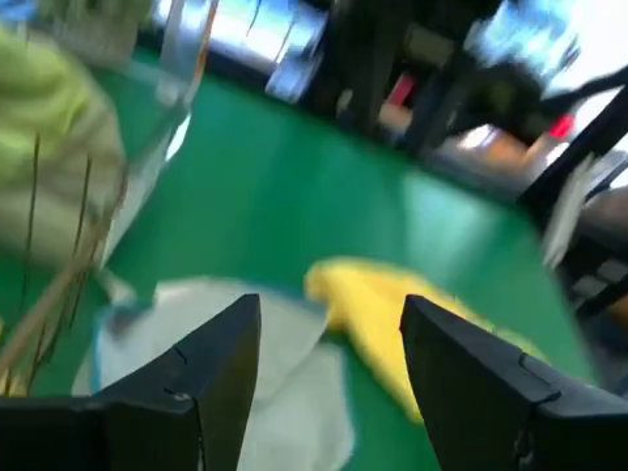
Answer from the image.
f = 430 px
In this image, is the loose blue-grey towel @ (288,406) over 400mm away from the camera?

no

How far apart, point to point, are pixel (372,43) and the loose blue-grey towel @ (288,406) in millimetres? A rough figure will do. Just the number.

243

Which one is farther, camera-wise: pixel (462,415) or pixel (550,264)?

pixel (550,264)

